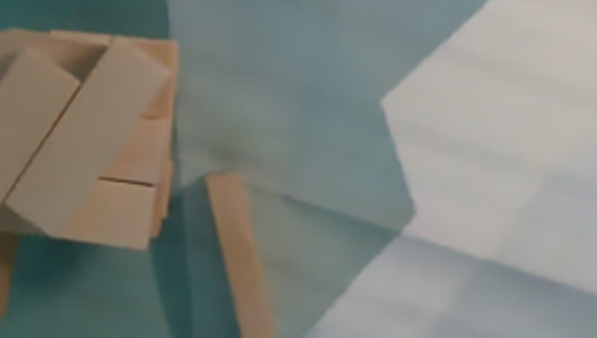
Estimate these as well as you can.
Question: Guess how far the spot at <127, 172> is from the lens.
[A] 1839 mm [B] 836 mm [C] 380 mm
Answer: [C] 380 mm

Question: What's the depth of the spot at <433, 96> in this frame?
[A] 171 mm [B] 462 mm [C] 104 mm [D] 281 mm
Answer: [B] 462 mm

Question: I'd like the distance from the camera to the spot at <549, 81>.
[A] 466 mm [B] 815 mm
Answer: [A] 466 mm

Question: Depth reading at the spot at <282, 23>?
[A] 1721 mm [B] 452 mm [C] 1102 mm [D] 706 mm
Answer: [B] 452 mm

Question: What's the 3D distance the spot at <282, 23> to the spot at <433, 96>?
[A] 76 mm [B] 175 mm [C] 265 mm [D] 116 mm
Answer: [A] 76 mm

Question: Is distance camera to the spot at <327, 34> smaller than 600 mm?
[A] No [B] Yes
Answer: [B] Yes

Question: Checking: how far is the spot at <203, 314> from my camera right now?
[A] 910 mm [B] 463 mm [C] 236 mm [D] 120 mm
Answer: [B] 463 mm

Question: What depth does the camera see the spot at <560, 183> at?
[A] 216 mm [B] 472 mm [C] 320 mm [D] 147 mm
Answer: [B] 472 mm

